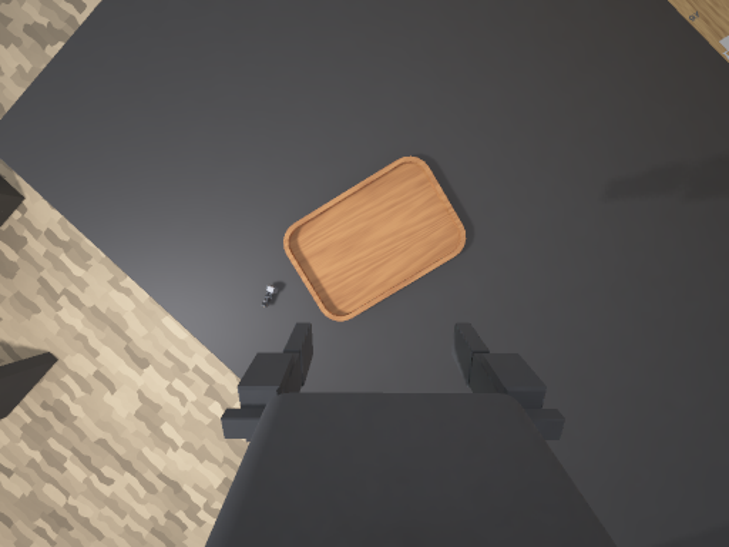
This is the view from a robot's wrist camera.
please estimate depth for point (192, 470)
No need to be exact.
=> 1.35 m
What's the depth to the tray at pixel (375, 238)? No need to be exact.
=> 0.45 m
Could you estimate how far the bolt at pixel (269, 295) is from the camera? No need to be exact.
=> 0.45 m
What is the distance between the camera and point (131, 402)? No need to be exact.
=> 1.34 m
